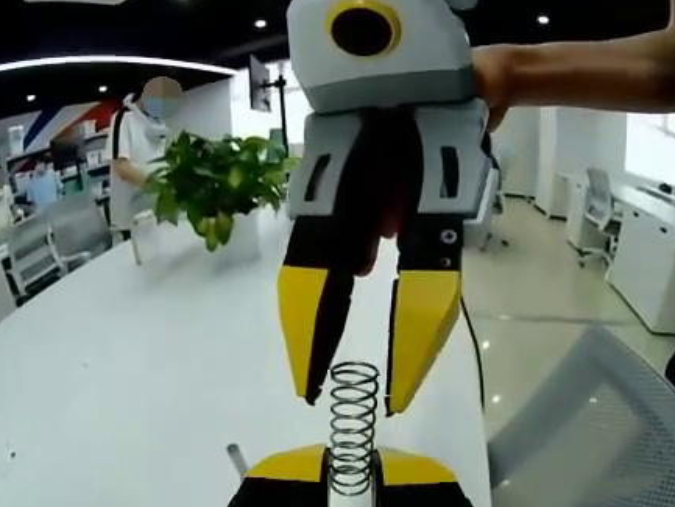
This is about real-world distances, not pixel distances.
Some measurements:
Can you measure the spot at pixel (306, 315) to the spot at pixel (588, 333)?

around 24.5 centimetres

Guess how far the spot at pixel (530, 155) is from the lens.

around 449.4 centimetres

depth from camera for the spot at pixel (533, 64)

around 17.4 centimetres

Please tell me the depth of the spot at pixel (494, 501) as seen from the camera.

around 24.0 centimetres

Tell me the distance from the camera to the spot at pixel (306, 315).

around 11.1 centimetres

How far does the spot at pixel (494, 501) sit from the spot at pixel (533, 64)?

around 39.9 centimetres

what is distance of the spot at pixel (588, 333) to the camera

around 21.1 centimetres

